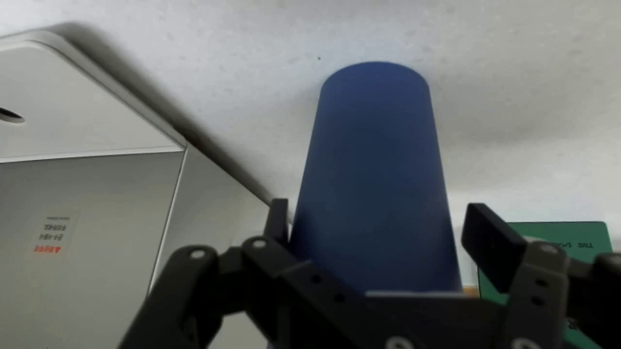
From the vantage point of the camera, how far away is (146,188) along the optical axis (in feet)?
0.75

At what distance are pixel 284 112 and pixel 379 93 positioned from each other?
0.07 metres

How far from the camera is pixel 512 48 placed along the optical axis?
15.5 centimetres

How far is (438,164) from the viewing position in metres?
0.16

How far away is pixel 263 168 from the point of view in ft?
0.99

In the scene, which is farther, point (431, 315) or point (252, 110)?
point (252, 110)

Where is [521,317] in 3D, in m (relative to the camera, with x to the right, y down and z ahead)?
(0.046, 0.031, 0.078)

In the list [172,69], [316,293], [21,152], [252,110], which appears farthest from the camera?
[21,152]

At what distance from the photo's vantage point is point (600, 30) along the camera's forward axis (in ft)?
0.47

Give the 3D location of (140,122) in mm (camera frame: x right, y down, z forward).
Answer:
(-98, -31, 203)

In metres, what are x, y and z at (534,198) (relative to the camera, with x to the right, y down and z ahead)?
(0.192, 0.020, 0.309)

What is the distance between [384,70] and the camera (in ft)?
0.55

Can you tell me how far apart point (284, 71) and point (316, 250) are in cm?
9.7

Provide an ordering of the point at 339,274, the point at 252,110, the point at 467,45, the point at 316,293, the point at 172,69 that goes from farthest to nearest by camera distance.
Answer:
the point at 252,110
the point at 172,69
the point at 467,45
the point at 339,274
the point at 316,293

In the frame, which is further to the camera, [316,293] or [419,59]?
[419,59]

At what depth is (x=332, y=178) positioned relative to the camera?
14.3 cm

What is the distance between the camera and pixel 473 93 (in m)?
0.18

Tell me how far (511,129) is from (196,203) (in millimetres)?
205

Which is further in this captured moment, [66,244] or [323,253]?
[66,244]

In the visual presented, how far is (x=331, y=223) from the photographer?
0.13m

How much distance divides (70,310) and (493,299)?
35.5 centimetres

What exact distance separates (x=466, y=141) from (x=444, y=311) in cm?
16.5

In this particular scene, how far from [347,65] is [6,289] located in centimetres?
26.0
